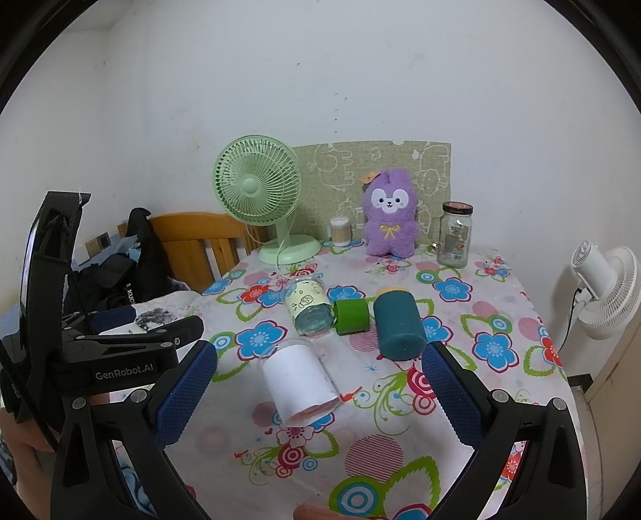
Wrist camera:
Report the point-to-point distance between point (480, 104) and point (158, 163). Give it in mm. 1161 millimeters.
Along the viewing direction, how far away is point (525, 271)? Give it in mm. 571 millimeters.
Could you work out the distance between point (350, 307) and point (397, 143)? Give it in mm. 465 millimeters.
How far is point (446, 421) to point (315, 247)? Give it in mm. 541 millimeters.
